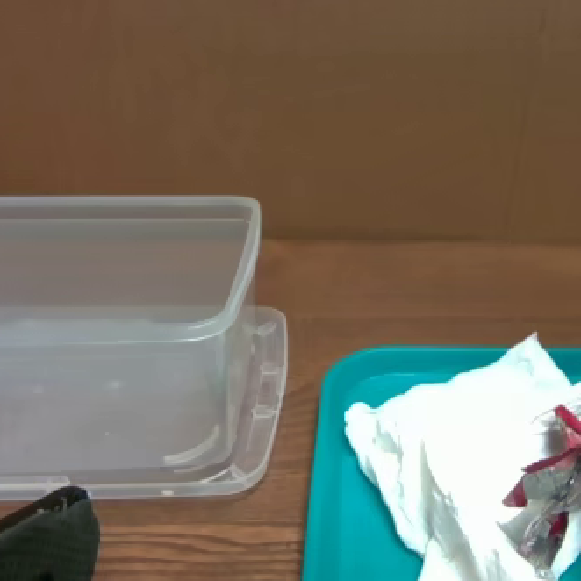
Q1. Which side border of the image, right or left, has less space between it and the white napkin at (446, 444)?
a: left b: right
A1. b

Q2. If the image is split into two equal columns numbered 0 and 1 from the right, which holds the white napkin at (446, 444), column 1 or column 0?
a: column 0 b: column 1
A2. a

